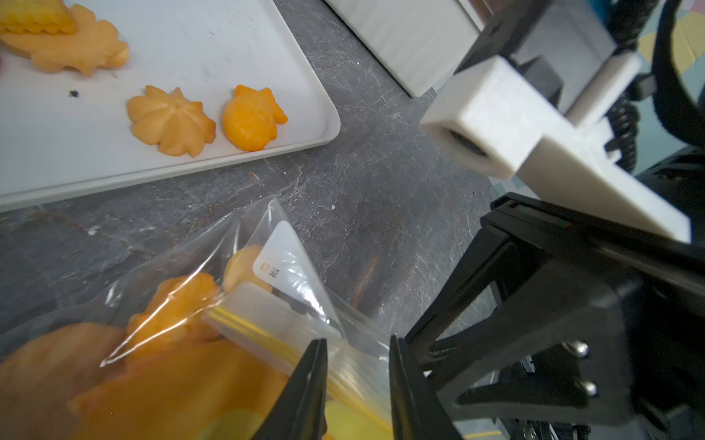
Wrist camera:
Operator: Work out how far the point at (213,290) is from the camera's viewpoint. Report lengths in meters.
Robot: That's 0.124 m.
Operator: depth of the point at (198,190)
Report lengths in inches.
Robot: 5.8 in from the camera.
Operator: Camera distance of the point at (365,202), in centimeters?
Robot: I'd estimate 23.6 cm.
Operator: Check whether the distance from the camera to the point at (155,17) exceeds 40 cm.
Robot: no
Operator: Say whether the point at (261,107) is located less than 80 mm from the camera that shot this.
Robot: no
